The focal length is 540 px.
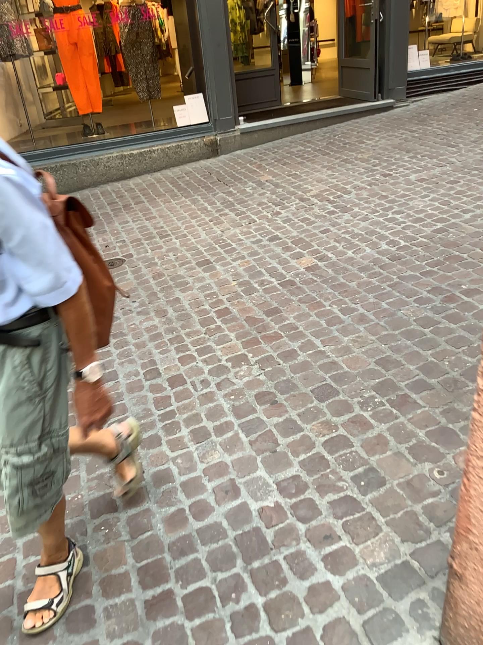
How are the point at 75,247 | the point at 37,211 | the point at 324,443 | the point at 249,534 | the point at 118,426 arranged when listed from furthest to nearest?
the point at 324,443 > the point at 118,426 > the point at 249,534 > the point at 75,247 > the point at 37,211

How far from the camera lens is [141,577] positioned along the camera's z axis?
5.10 feet

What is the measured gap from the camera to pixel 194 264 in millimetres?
3574

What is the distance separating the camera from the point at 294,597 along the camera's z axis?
1.43m

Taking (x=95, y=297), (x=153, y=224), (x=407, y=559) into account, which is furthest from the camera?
(x=153, y=224)

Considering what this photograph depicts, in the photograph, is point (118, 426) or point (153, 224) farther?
point (153, 224)

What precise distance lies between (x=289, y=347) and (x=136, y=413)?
760mm

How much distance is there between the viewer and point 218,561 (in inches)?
61.5

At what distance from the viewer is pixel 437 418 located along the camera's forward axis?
1912 millimetres

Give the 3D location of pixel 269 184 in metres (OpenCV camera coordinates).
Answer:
(0.26, -1.19, 4.88)

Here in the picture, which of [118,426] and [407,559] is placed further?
[118,426]

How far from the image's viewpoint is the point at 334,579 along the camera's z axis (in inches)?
57.1

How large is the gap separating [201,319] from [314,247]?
3.42ft

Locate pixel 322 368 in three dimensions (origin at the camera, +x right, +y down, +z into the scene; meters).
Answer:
(0.35, 0.23, 2.32)

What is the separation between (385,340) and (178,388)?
951mm

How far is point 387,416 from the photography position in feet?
6.49

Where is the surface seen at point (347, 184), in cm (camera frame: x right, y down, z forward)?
(90, -110, 451)

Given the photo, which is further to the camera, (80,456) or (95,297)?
(80,456)

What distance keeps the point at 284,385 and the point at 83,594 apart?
1.09 metres

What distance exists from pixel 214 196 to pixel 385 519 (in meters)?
3.67

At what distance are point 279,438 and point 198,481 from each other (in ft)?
1.10

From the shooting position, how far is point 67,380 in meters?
1.26

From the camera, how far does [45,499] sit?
1.32 meters
